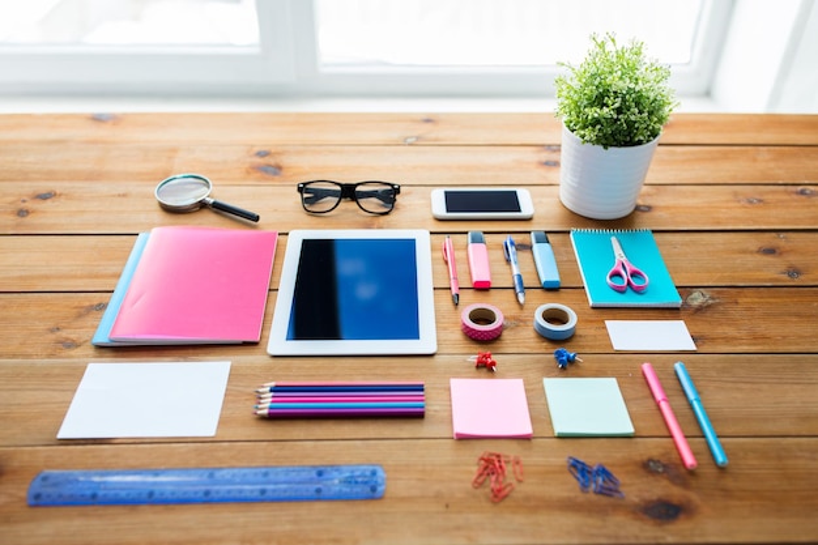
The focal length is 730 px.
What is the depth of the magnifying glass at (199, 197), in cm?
130.6
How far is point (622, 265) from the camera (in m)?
1.135
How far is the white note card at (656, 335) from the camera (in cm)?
104.3
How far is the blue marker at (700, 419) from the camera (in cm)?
91.8
